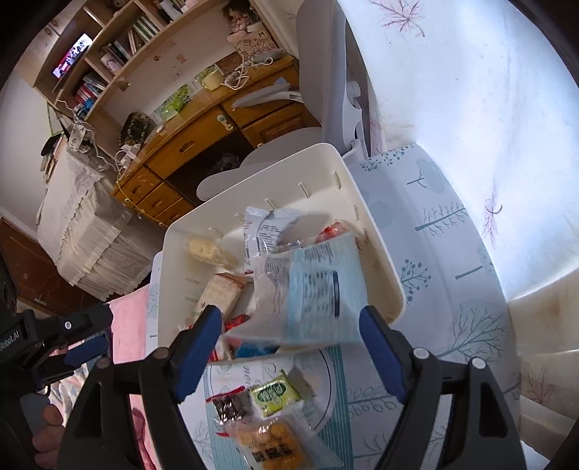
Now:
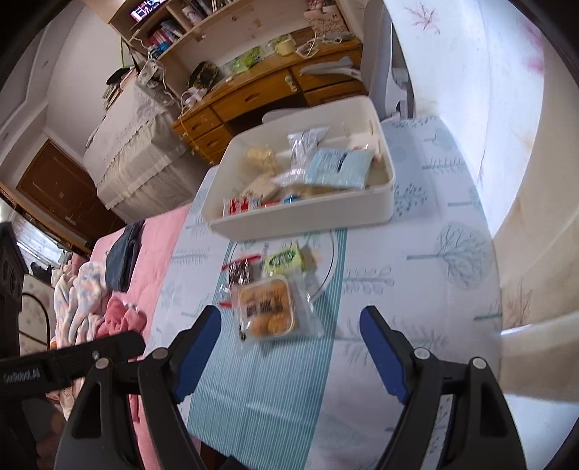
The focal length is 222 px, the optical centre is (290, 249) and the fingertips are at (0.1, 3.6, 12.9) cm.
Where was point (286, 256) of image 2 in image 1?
[275, 390]
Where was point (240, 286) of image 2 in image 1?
[234, 422]
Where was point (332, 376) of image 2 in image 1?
out of view
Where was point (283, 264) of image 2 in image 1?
[274, 399]
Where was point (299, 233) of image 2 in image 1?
[282, 355]
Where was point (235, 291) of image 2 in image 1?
[230, 427]
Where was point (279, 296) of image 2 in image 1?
[282, 440]
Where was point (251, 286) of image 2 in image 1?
[247, 426]
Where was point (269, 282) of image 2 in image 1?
[266, 425]
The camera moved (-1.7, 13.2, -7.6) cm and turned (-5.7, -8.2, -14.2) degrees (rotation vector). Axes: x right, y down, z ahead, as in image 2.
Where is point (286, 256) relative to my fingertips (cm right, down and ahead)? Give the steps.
In image 1: (275, 390)
Lens distortion: too large to triangulate
Depth by eye: about 32.4 cm
Right of the camera = (x - centre x) * depth / focal length = (286 - 290) * 32.4 / 222 = -0.6 cm
Down from the camera = (y - centre y) * depth / focal length = (256 - 249) * 32.4 / 222 = 1.0 cm
From the fingertips = (right, down, depth) - fingertips = (-0.6, 1.0, 32.4) - (0.1, 3.6, 12.9) = (-0.7, -2.6, 19.5) cm
Would the fingertips close on that exact spot? no
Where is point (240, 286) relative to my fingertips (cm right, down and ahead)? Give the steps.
In image 1: (234, 422)
Lens distortion: too large to triangulate
Depth by eye: about 32.4 cm
Right of the camera: about -7.6 cm
Down from the camera: about 5.6 cm
From the fingertips = (right, down, depth) - fingertips = (-7.6, 5.6, 32.4) - (0.1, 3.6, 12.9) = (-7.7, 2.0, 19.5) cm
Would the fingertips close on that exact spot? no
